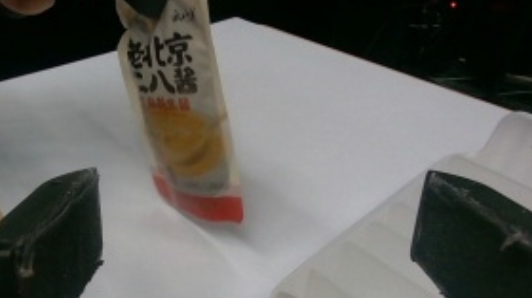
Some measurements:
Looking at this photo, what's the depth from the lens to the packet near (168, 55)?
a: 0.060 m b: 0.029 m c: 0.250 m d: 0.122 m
c
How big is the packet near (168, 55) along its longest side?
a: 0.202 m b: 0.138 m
b
